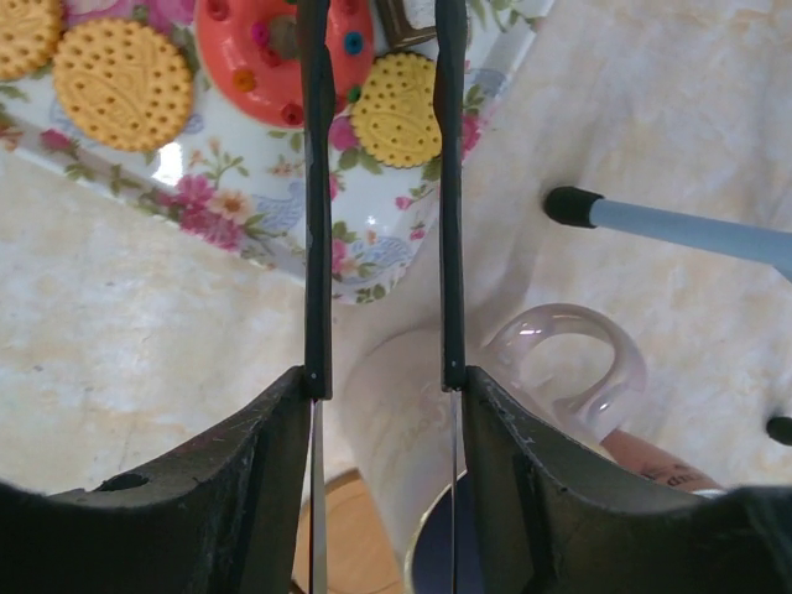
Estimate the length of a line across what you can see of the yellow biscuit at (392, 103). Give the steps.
True size ≈ 4.8 cm
Endpoints: (388, 53), (398, 168)
Apparent size = √((398 - 388)² + (168 - 53)²) = 115 px
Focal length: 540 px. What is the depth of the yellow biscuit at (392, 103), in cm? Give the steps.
Depth = focal length · true size / apparent size = 540 · 4.8 / 115 = 22.5 cm
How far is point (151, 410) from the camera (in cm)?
25.2
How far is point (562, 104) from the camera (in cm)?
26.7
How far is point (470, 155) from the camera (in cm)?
26.1
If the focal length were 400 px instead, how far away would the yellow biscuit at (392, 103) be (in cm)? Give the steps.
Depth = focal length · true size / apparent size = 400 · 4.8 / 115 = 16.7 cm
